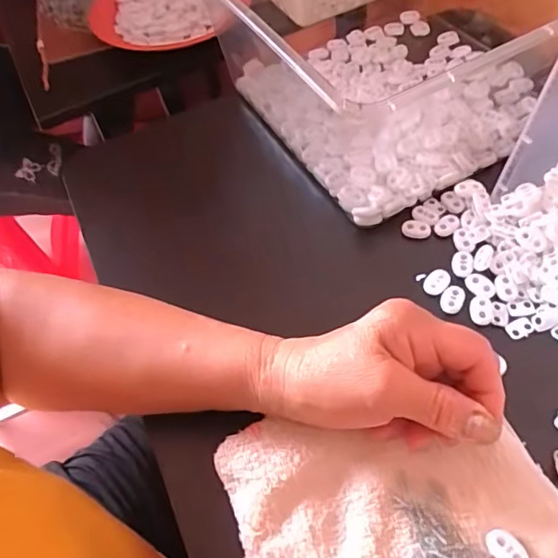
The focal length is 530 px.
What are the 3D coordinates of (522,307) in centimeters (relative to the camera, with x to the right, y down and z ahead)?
(17.5, 2.0, 38.1)

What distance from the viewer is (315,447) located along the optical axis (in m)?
0.32

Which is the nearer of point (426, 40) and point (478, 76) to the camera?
point (478, 76)

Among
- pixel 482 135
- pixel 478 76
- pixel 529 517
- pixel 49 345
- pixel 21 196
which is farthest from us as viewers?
pixel 21 196

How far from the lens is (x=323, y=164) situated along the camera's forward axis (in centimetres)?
45.4

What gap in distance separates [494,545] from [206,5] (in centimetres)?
59.6

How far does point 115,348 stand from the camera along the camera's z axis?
1.086ft

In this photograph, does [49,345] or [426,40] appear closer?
[49,345]

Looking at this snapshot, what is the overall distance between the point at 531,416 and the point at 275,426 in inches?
6.40

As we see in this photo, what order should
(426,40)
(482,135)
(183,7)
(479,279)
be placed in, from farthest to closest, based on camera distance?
(183,7)
(426,40)
(482,135)
(479,279)

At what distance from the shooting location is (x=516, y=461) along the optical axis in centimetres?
31.3

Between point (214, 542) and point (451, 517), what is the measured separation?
32.6 cm

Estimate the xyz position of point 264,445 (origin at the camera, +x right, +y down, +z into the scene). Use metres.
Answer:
(-0.009, 0.100, 0.322)

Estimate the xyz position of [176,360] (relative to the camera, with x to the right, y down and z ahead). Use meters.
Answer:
(-0.062, 0.049, 0.321)

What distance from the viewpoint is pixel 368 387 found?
27.2 cm

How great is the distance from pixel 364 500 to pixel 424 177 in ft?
0.87

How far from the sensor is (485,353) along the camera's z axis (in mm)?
283

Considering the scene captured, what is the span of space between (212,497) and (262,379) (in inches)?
12.18

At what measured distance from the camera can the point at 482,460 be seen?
0.31m

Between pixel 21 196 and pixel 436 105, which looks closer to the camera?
pixel 436 105

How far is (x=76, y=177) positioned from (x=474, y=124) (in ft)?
1.38

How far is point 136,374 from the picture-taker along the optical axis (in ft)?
1.07

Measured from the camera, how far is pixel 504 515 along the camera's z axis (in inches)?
11.72
